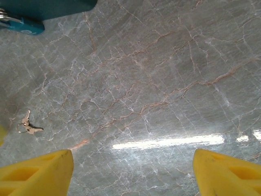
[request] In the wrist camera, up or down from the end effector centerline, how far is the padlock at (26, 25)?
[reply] About 6.7 cm up.
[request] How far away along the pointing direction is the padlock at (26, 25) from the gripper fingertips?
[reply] Still 11.1 cm.
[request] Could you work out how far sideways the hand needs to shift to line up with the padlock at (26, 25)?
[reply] Just about 11.0 cm left.
